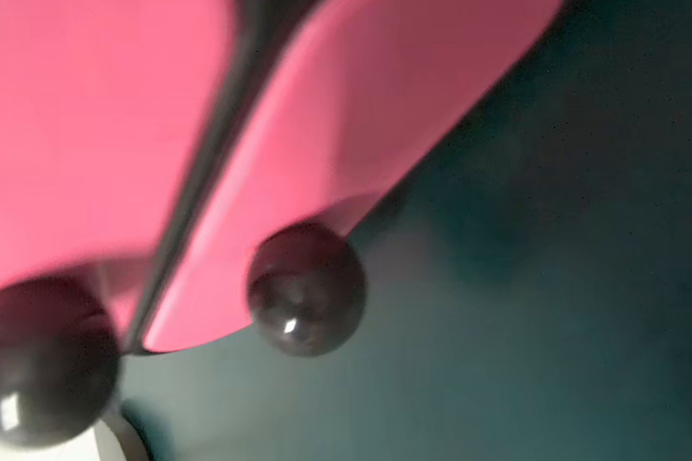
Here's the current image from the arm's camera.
- Quick one: is the black knob at (308,277) under 6 centimeters wide? Yes or no?
- yes
